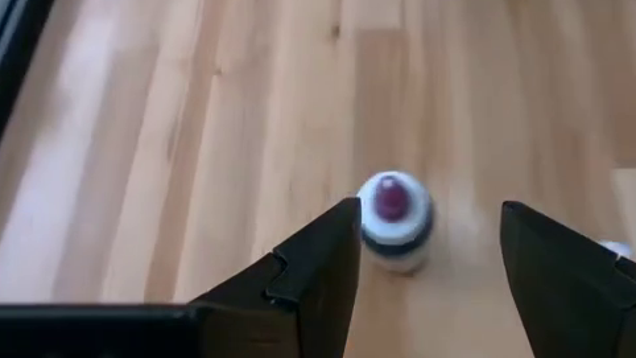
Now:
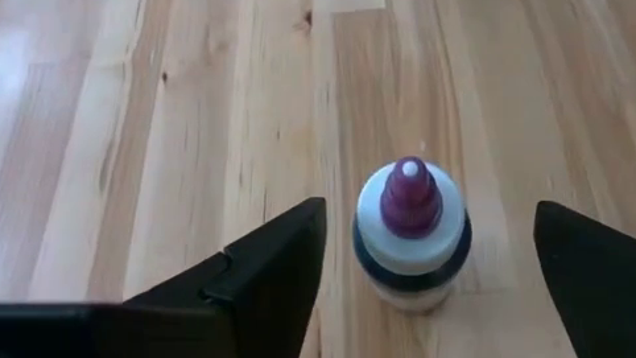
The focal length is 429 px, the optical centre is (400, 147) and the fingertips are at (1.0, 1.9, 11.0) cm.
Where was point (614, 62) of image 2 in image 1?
[582, 92]
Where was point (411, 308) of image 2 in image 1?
[393, 270]
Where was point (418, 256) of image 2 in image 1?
[397, 233]
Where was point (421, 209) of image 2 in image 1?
[401, 207]
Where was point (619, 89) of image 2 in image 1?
[583, 115]
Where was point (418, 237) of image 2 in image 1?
[397, 221]
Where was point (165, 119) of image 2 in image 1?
[218, 107]
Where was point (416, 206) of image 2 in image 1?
[395, 205]
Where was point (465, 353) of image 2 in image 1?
[436, 311]
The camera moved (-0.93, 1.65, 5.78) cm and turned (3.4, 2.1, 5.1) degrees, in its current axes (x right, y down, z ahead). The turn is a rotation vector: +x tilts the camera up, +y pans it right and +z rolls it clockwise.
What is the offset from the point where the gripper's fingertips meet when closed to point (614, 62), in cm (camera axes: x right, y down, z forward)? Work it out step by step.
In image 1: (582, 92)
Lens distortion: small
With the camera's turn undone = (582, 92) rotated by (-3.4, -2.1, -5.1) degrees = (558, 103)
Shift in x = 558 - 614 = -56 px
Pixels from centre = 558 - 400 = 158 px
Depth = (focal length * move right - pixels from centre * move ahead) / shift = (429 * (-0.93) - 158 * 5.78) / (-56) = (-398.97 - 913.24) / (-56) = -1312.21 / (-56) = 23.4 cm
Right of the camera = (x - centre x) * depth / focal length = (614 - 400) * 23.4 / 429 = 11.7 cm
Down from the camera = (y - centre y) * depth / focal length = (62 - 147) * 23.4 / 429 = -4.6 cm
From the fingertips = (right, down, depth) - fingertips = (11.7, -4.6, 23.4) - (1.0, 1.9, 11.0) = (10.7, -6.5, 12.4) cm
If I closed now, would that point be between the fingertips? no
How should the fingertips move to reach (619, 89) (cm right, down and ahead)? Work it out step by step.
In image 1: (583, 115)
Lens distortion: small
With the camera's turn undone = (583, 115) rotated by (-3.4, -2.1, -5.1) degrees = (562, 126)
Shift in x = 562 - 619 = -57 px
Pixels from centre = 562 - 400 = 162 px
Depth = (focal length * move right - pixels from centre * move ahead) / shift = (429 * (-0.93) - 162 * 5.78) / (-57) = (-398.97 - 936.36) / (-57) = -1335.33 / (-57) = 23.4 cm
Right of the camera = (x - centre x) * depth / focal length = (619 - 400) * 23.4 / 429 = 11.9 cm
Down from the camera = (y - centre y) * depth / focal length = (89 - 147) * 23.4 / 429 = -3.2 cm
From the fingertips = (right, down, depth) - fingertips = (11.9, -3.2, 23.4) - (1.0, 1.9, 11.0) = (10.9, -5.1, 12.4) cm
If I closed now, would that point be between the fingertips? no
